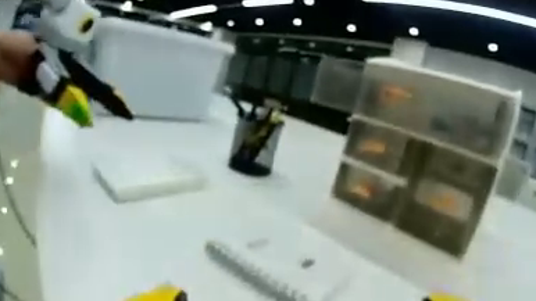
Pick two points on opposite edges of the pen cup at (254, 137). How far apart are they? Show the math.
Physical span: about 7.9 cm
Endpoints: (233, 133), (278, 143)
Span in the image = sqrt((278 - 233)^2 + (143 - 133)^2) = 46 px
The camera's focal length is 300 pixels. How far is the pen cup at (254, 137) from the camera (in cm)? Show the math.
Depth = focal length * physical span / span in the image = 300 * 7.9 / 46 = 51.5 cm
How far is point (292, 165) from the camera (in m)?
0.625
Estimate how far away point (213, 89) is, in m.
0.826
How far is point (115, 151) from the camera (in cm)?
41.9
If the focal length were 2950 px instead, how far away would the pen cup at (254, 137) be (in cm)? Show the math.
Depth = focal length * physical span / span in the image = 2950 * 7.9 / 46 = 506.6 cm
